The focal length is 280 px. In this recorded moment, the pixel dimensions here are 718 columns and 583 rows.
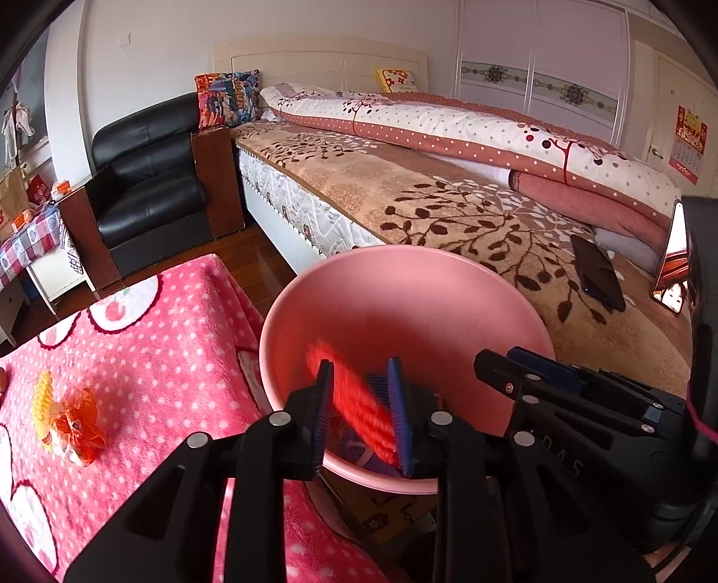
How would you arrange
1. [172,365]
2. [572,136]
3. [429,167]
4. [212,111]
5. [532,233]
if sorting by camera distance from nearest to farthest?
[172,365], [532,233], [429,167], [572,136], [212,111]

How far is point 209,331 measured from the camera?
0.721 ft

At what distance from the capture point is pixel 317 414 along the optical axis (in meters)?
0.084

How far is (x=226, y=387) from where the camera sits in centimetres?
18.2

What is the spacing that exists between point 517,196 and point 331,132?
674 millimetres

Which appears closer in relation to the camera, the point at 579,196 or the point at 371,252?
the point at 371,252

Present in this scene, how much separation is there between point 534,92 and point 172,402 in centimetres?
289.1

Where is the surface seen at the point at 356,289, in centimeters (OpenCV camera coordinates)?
(-0.3, -0.6, 27.7)

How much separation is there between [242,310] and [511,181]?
51.3 centimetres

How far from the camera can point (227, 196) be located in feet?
3.764

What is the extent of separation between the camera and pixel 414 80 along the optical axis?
1.772 metres

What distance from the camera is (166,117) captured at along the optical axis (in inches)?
41.33

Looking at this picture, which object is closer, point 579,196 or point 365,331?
point 365,331

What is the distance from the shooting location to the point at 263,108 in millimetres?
1347

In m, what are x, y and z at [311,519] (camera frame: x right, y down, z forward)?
(-0.029, 0.136, 0.124)

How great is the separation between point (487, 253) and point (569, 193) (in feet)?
0.788

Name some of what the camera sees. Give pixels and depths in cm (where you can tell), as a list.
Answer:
- leaf-patterned blanket (449,202): 39.8 cm
- pink bin (404,269): 28.2 cm
- yellow foam net (67,422)
- red foam net (355,404)
- black armchair (153,180): 103.7 cm
- pink dotted tablecloth (157,337): 21.8 cm

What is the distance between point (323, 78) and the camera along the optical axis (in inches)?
58.45
